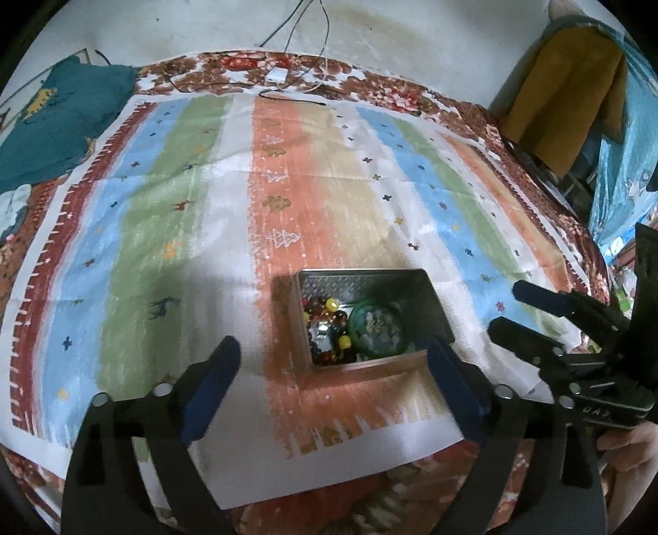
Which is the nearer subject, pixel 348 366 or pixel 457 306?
pixel 348 366

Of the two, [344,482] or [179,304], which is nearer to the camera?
[344,482]

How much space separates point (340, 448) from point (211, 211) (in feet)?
1.039

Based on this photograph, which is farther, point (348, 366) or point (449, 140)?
point (449, 140)

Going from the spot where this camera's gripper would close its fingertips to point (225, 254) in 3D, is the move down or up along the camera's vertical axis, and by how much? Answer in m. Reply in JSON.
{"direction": "up", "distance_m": 0.055}

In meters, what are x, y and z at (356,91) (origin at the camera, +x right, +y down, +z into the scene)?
(0.084, -0.660, 0.751)

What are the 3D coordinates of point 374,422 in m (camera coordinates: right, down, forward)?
(0.035, 0.127, 0.185)

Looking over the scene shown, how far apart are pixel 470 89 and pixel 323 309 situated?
1.443 m

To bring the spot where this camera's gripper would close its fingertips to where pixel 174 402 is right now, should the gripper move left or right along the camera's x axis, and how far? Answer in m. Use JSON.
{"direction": "left", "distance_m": 0.052}

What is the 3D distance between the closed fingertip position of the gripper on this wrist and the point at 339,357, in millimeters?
123

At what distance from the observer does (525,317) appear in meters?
0.346

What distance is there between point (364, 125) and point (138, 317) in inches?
26.19

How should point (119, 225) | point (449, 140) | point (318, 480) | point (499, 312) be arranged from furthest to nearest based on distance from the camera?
point (449, 140)
point (499, 312)
point (119, 225)
point (318, 480)

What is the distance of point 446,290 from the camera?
1.116 ft

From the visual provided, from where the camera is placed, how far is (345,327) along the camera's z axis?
259 millimetres

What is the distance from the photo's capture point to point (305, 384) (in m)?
0.217

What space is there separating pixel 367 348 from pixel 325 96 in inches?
30.33

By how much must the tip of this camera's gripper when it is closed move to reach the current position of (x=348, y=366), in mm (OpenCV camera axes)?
(12, 36, 51)

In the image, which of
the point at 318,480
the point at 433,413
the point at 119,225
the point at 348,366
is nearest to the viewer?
the point at 318,480

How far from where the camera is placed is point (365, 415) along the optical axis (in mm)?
195

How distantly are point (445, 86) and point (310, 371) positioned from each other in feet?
4.594

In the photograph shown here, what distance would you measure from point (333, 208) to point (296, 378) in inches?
10.01

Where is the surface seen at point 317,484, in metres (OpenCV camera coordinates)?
(-0.011, 0.143, 0.125)

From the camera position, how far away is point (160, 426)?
0.171 feet

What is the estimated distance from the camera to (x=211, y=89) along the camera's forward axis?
0.551m

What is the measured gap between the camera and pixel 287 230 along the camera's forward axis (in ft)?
1.079

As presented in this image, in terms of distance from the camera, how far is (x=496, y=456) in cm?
4.1
